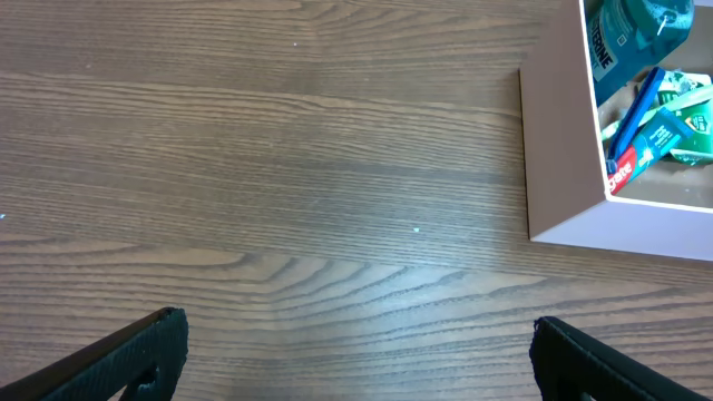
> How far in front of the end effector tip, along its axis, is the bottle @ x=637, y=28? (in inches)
around 8 inches
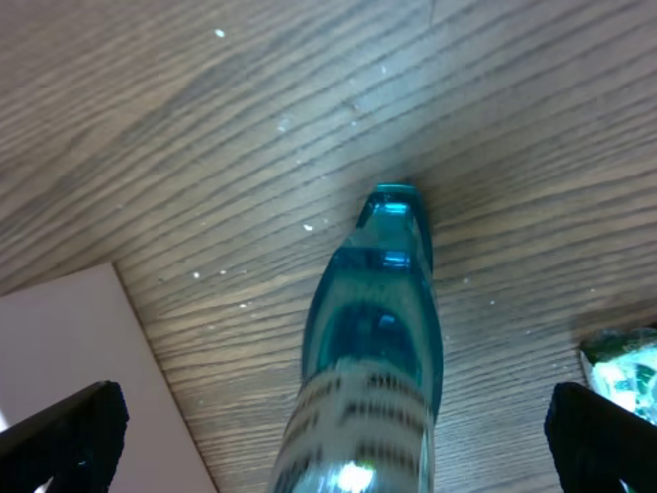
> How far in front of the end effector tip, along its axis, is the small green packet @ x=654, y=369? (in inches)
around 4 inches
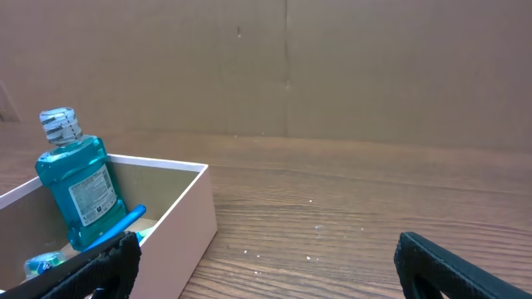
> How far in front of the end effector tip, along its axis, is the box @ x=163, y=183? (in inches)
around 9 inches
